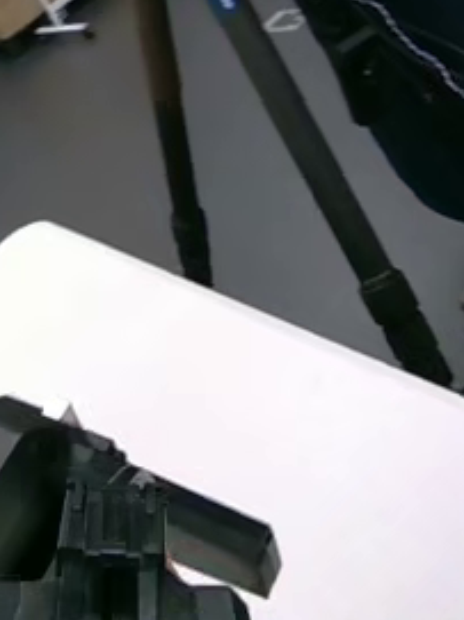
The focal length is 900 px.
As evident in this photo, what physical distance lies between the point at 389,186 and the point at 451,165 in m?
0.717

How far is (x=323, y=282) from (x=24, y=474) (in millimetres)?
1948

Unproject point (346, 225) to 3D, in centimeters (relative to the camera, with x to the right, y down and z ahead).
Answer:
(11.7, -9.0, 95.4)

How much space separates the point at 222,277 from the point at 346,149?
53.7 centimetres

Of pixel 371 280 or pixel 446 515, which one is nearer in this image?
pixel 446 515

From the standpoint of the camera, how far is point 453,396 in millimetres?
625

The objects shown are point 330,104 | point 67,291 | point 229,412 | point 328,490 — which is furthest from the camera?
point 330,104

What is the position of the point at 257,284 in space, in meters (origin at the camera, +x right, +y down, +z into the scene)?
(0.059, -0.067, 2.267)

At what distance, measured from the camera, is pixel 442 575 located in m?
0.531

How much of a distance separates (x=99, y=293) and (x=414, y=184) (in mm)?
894

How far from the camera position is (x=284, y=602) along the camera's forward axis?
0.561 metres

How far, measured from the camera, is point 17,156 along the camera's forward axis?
3.725 m

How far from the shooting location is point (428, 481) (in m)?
0.582

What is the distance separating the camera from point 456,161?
1.587 meters

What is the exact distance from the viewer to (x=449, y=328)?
1.832 meters

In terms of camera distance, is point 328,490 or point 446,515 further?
point 328,490

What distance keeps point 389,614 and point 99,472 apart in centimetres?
32.9

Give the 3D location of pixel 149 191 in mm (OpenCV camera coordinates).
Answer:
(-265, -386, 2882)

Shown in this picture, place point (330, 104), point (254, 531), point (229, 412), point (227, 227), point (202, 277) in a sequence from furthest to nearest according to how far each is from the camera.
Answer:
1. point (330, 104)
2. point (227, 227)
3. point (202, 277)
4. point (229, 412)
5. point (254, 531)

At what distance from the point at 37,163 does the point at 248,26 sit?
278.1 centimetres

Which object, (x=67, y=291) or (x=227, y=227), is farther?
(x=227, y=227)

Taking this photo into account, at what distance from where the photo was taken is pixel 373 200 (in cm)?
230.3

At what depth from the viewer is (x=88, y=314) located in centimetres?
91.7
